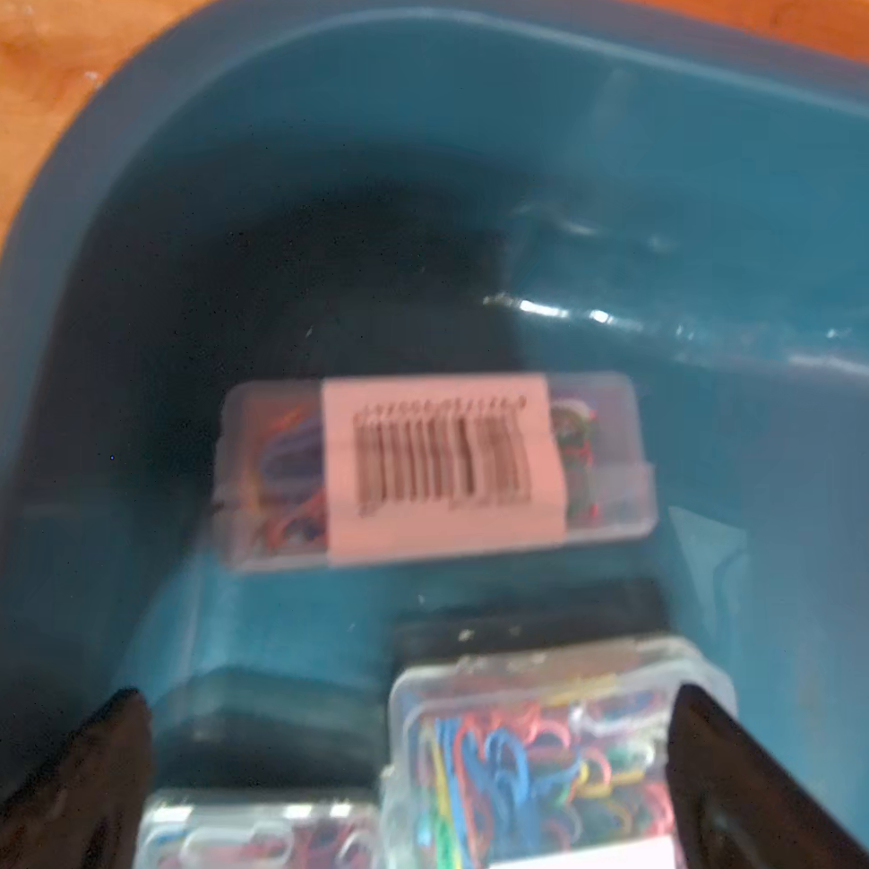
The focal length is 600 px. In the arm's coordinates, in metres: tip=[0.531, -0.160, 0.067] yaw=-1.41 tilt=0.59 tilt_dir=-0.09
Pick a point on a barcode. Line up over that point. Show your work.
Barcode: pixel (447, 456)
Spot straight below the gripper: (377, 640)
Error right in the picture ≈ 0.005 m
Error up in the picture ≈ 0.039 m
Picture right, in the arm's axes = (cos(yaw), sin(yaw)) = (cos(-1.41), sin(-1.41)) = (0.160, -0.987)
Picture up, in the arm's axes = (-sin(yaw), cos(yaw)) = (0.987, 0.160)
Move = error right * picture right + error up * picture up = 0.005 * (0.160, -0.987) + 0.039 * (0.987, 0.160) = (0.039, 0.001) m
New position = tip + move = (0.531, -0.160) + (0.039, 0.001) = (0.570, -0.159) m
Distance to move = sqrt(0.039^2 + 0.001^2) = 0.039 m
Already lined up (within 0.02 m)? 0.039 >= 0.02, so no
